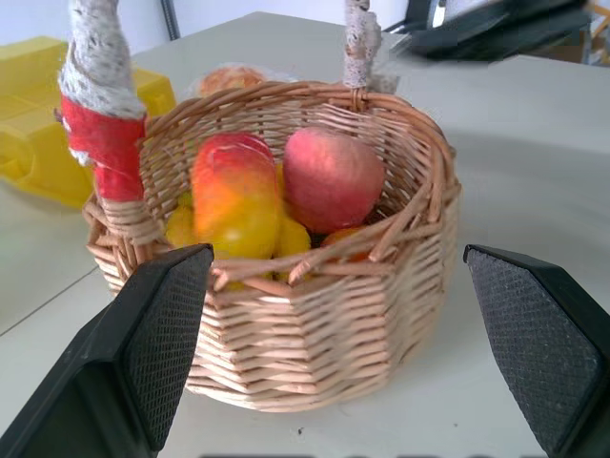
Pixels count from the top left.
what depth is pixel x=250, y=224 at
[mm] No need to be exact.
185 millimetres
The elongated mango at x=234, y=197: more than 100 millimetres from the lens or not?
yep
Work out which of pixel x=274, y=245 and pixel x=400, y=131 is closer to the camera.
pixel x=274, y=245
Check whether the distance from the camera to pixel x=247, y=212 is below 79 millimetres.
nope
How far is pixel x=307, y=95 from me, looking through this camera? [mm] No need to be exact.
277 millimetres
Quick one: depth of pixel x=203, y=223? [mm] No need to be exact.
189 millimetres
Report the point-to-point distance between pixel x=307, y=95 and the elongated mango at x=234, y=197. [mm] No need to be exact.
125 millimetres
Along the viewing direction, how far away is pixel x=207, y=250? [mm] No need to be exact.
102 millimetres
